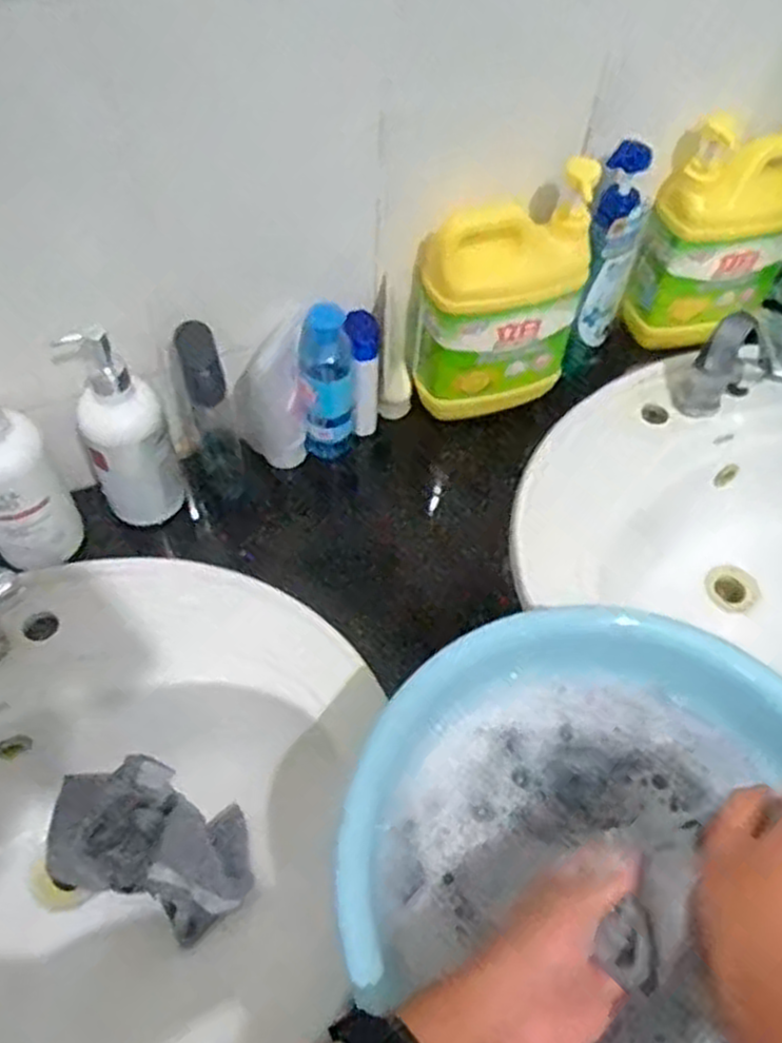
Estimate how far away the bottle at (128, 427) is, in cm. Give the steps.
Endpoints: (89, 329), (156, 526)
True size ≈ 17.4 cm
Size in the image = √((156 - 89)² + (526 - 329)²) = 208 px
Focal length ≈ 820 px
Depth = focal length × true size / size in the image = 820 × 17.4 / 208 = 68.6 cm
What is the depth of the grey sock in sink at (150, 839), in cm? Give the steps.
Endpoints: (56, 798), (252, 889)
True size ≈ 17.8 cm
Size in the image = √((252 - 56)² + (889 - 798)²) = 216 px
Depth = focal length × true size / size in the image = 820 × 17.8 / 216 = 67.6 cm
